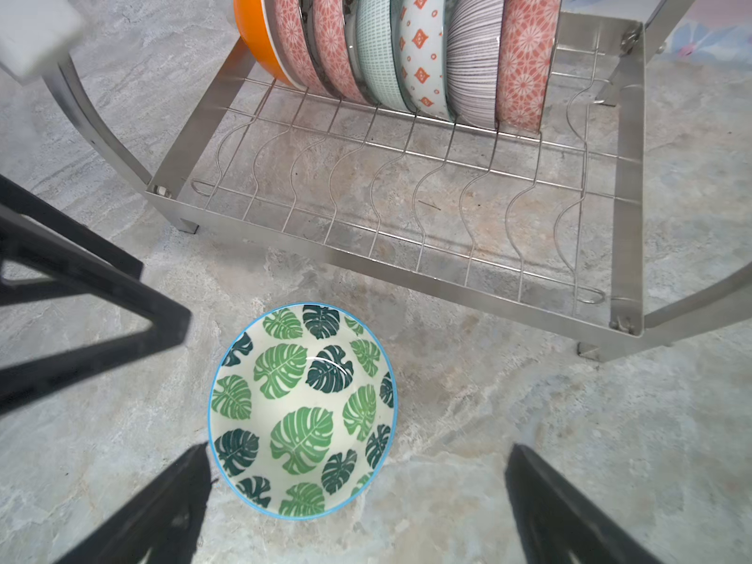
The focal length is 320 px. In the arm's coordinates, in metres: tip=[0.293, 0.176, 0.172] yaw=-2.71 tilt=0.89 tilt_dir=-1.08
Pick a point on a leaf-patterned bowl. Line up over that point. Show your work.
Leaf-patterned bowl: at (303, 404)
Spot straight below the gripper: (368, 445)
Error right in the image: about -0.052 m
Error up in the image: about 0.026 m
Image right, in the arm's axes = (cos(yaw), sin(yaw)) = (cos(-2.71), sin(-2.71)) = (-0.908, -0.418)
Image up, in the arm's axes = (-sin(yaw), cos(yaw)) = (0.418, -0.908)
Move = error right * image right + error up * image up = -0.052 * (-0.908, -0.418) + 0.026 * (0.418, -0.908) = (0.058, -0.002) m
Goal = tip + move = (0.293, 0.176) + (0.058, -0.002) = (0.351, 0.174) m
Distance to move = sqrt(0.058^2 + (-0.002)^2) = 0.058 m
Lined up before moving (within 0.02 m)? 0.058 >= 0.02, so no
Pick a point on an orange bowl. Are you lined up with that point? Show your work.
Orange bowl: at (253, 26)
Spot straight below the gripper: (368, 445)
Error right in the image: about -0.092 m
Error up in the image: about 0.308 m
Image right, in the arm's axes = (cos(yaw), sin(yaw)) = (cos(-2.71), sin(-2.71)) = (-0.908, -0.418)
Image up, in the arm's axes = (-sin(yaw), cos(yaw)) = (0.418, -0.908)
Move = error right * image right + error up * image up = -0.092 * (-0.908, -0.418) + 0.308 * (0.418, -0.908) = (0.212, -0.241) m
Goal = tip + move = (0.293, 0.176) + (0.212, -0.241) = (0.505, -0.065) m
Distance to move = sqrt(0.212^2 + (-0.241)^2) = 0.321 m
Lined up (within 0.02 m)? 0.321 >= 0.02, so no
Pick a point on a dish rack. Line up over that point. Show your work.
Dish rack: at (469, 214)
Spot straight below the gripper: (368, 445)
Error right in the image: about 0.100 m
Error up in the image: about 0.188 m
Image right, in the arm's axes = (cos(yaw), sin(yaw)) = (cos(-2.71), sin(-2.71)) = (-0.908, -0.418)
Image up, in the arm's axes = (-sin(yaw), cos(yaw)) = (0.418, -0.908)
Move = error right * image right + error up * image up = 0.100 * (-0.908, -0.418) + 0.188 * (0.418, -0.908) = (-0.012, -0.213) m
Goal = tip + move = (0.293, 0.176) + (-0.012, -0.213) = (0.281, -0.037) m
Distance to move = sqrt((-0.012)^2 + (-0.213)^2) = 0.213 m
Lined up before moving (within 0.02 m)? 0.213 >= 0.02, so no
